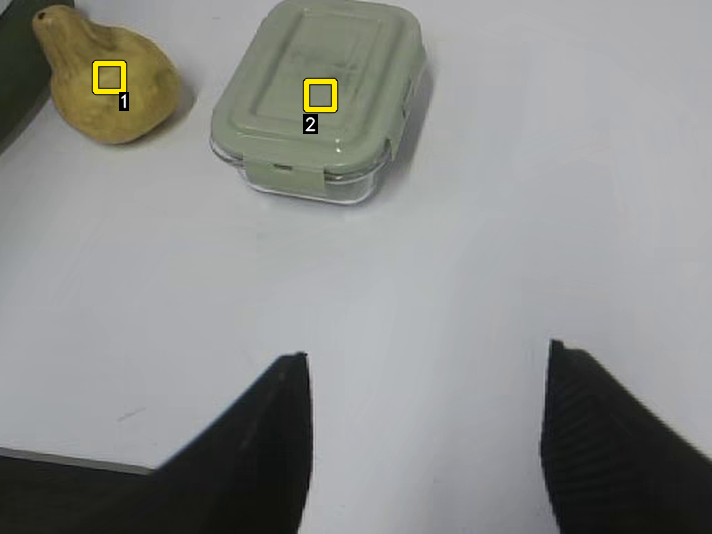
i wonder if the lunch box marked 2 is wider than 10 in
Nope

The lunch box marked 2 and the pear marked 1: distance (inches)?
5.1 in

